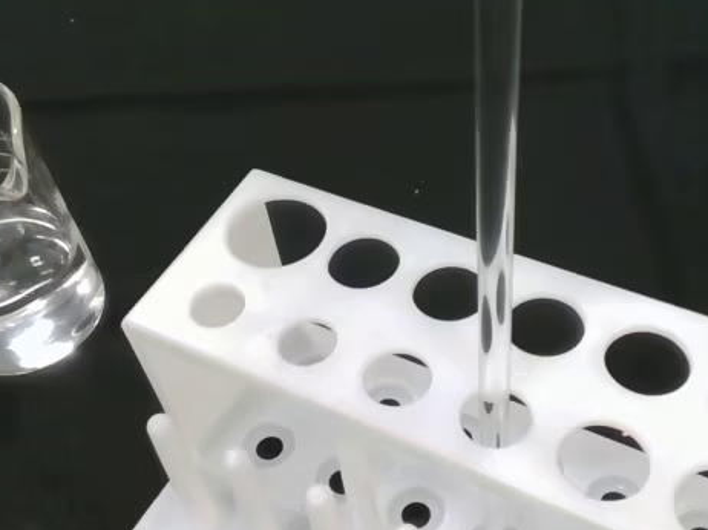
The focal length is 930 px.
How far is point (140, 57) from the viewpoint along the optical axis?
503 millimetres

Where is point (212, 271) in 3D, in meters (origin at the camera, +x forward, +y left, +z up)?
(0.280, 0.042, -0.002)

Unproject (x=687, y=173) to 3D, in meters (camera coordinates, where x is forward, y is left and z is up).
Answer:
(0.406, -0.145, 0.040)

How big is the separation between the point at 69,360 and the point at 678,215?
25.6cm

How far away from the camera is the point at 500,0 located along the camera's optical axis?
155 millimetres

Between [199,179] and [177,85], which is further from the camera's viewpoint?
[177,85]

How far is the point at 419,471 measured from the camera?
321 mm

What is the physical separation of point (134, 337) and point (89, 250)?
0.394ft

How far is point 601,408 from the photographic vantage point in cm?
23.4

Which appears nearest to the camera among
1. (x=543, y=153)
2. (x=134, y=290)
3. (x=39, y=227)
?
(x=39, y=227)

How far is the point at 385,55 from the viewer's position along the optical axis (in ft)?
1.584

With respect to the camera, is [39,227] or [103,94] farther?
[103,94]

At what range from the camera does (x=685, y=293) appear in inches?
14.35

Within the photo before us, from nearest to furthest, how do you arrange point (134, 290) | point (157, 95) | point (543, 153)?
point (134, 290), point (543, 153), point (157, 95)

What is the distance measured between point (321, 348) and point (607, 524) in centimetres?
9.5

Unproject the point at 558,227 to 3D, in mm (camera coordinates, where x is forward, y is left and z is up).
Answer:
(394, -87, 16)

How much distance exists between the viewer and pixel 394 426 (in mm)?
238

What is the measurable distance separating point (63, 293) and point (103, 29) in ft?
0.705

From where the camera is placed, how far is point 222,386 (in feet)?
1.025

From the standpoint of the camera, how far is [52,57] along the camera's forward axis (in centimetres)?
51.1

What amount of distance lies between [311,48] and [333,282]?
9.95 inches

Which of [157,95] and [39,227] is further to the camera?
[157,95]

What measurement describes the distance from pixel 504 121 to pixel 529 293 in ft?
0.320
